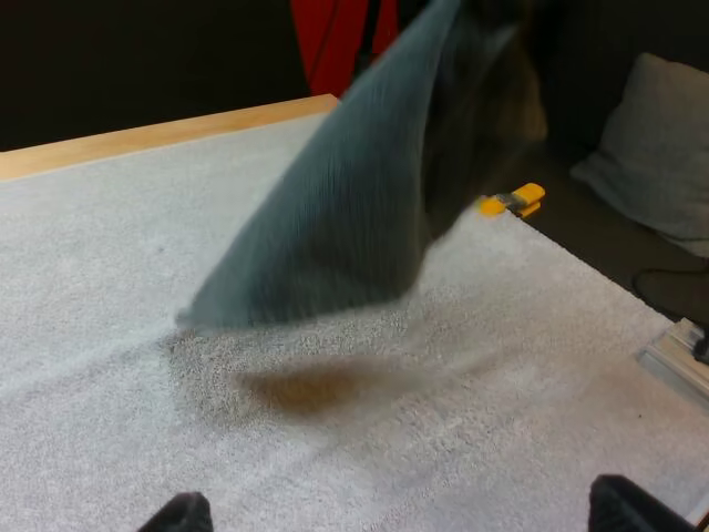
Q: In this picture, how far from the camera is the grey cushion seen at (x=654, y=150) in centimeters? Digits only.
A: 121.3
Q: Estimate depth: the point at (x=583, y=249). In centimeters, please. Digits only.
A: 111.8
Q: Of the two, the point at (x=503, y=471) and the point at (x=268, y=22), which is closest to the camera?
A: point at (x=503, y=471)
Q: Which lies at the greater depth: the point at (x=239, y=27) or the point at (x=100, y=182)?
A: point at (x=239, y=27)
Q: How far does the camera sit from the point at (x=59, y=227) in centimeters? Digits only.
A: 61.2
